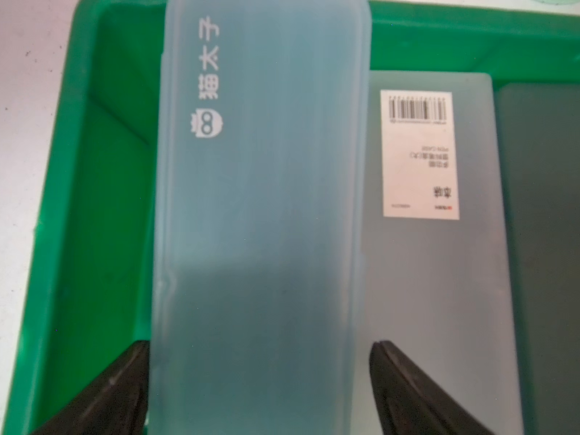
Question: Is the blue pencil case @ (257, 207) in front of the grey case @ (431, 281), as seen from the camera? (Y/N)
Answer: Y

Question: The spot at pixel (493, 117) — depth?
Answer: The camera is 13.5 cm from the spot at pixel (493, 117).

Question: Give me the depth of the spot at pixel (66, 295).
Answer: Looks like 9.2 cm.

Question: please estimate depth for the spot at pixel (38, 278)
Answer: Approximately 8.6 cm.

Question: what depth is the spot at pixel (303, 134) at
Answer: Approximately 9.1 cm.

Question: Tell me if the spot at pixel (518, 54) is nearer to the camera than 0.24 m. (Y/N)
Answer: Y

